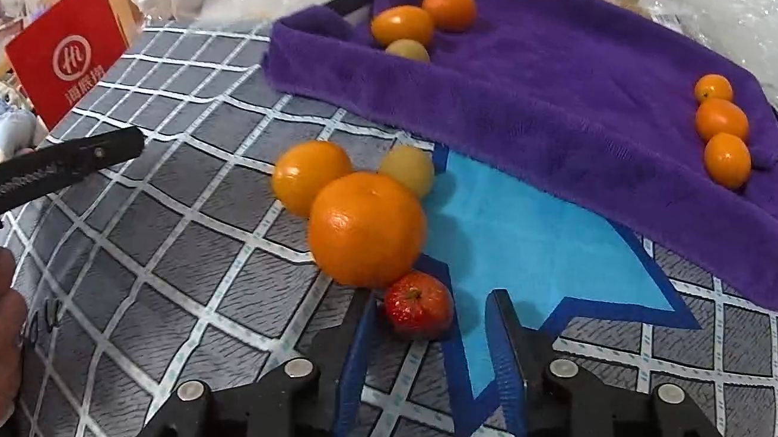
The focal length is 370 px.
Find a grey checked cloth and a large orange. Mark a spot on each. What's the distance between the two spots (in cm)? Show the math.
Grey checked cloth: at (178, 269), depth ≈ 12.8 cm
Large orange: at (365, 223), depth ≈ 11.1 cm
Gap in the image plane ≈ 9.1 cm
Depth gap = 12.8 - 11.1 = 1.7 cm
Straight-line distance = sqrt(gap in the image plane^2 + depth gap^2) = sqrt(9.1^2 + 1.7^2) = 9.3 cm
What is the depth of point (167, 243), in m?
0.136
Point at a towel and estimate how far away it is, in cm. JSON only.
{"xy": [564, 90], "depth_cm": 20.8}
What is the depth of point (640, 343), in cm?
11.7
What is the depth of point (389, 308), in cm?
11.4
